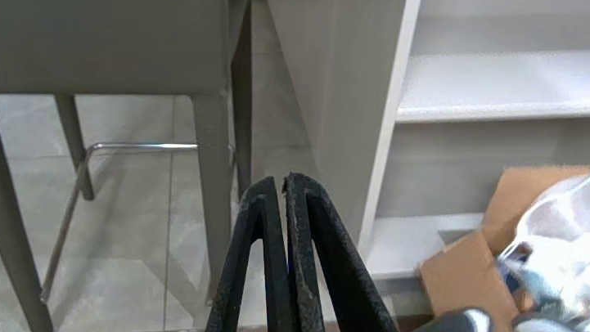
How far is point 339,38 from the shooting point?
3.194 ft

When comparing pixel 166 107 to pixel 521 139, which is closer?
pixel 521 139

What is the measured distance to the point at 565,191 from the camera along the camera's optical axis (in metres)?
0.79

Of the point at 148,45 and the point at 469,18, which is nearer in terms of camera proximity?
the point at 148,45

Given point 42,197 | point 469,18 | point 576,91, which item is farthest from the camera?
point 42,197

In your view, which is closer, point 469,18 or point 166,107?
point 469,18

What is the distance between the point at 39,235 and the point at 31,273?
1.106 feet

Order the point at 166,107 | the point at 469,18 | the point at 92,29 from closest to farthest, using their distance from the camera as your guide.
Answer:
the point at 92,29, the point at 469,18, the point at 166,107

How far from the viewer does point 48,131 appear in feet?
4.69

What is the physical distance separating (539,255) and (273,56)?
1221mm

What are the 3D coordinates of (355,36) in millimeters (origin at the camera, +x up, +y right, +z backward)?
(202, 93, -861)

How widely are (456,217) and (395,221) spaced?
12.3 centimetres

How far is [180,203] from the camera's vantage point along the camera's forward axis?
1.22 m

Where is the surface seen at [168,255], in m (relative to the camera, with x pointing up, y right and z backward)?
(-0.190, -0.268, -1.083)

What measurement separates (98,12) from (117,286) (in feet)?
2.05

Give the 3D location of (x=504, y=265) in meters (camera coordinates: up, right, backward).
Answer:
(-0.152, 0.315, -0.816)

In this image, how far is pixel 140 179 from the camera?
4.185ft

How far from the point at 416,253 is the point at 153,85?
586 mm

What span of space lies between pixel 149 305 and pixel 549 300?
2.231 feet

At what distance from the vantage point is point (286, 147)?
55.99 inches

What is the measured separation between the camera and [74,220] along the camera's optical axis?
115.1cm

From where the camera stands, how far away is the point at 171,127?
4.835 feet

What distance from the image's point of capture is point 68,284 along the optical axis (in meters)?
1.00
